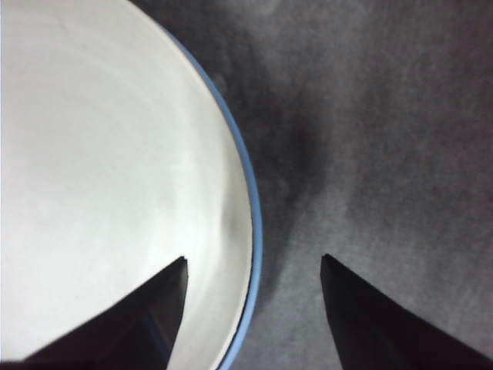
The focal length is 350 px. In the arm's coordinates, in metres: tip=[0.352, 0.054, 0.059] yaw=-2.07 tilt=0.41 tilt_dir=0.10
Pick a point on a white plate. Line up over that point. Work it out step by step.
White plate: at (108, 177)
Where the gripper would land: (260, 261)
Offset right in the picture: about -0.076 m
Offset up in the picture: about 0.030 m
Picture right, in the arm's axes = (cos(yaw), sin(yaw)) = (cos(-2.07), sin(-2.07)) = (-0.479, -0.878)
Picture up, in the arm's axes = (-sin(yaw), cos(yaw)) = (0.878, -0.479)
Move = offset right * picture right + offset up * picture up = -0.076 * (-0.479, -0.878) + 0.030 * (0.878, -0.479) = (0.063, 0.052) m
New position = tip + move = (0.352, 0.054) + (0.063, 0.052) = (0.415, 0.106) m
Length of the move = sqrt(0.063^2 + 0.052^2) = 0.082 m
Lined up before moving (within 0.02 m)? 0.082 >= 0.02, so no
